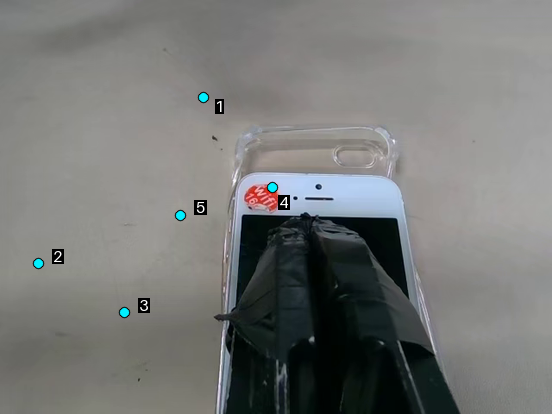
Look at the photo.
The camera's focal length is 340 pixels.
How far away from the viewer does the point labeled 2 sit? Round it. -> It's roughly 11 centimeters from the lens.
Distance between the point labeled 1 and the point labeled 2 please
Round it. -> 8 centimeters
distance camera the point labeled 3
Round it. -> The camera is 11 centimeters from the point labeled 3.
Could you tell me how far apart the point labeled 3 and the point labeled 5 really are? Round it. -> ~4 centimeters
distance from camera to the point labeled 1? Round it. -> I'd estimate 14 centimeters.
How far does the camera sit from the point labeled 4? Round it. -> 11 centimeters or so.
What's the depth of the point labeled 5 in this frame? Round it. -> I'd say 12 centimeters.
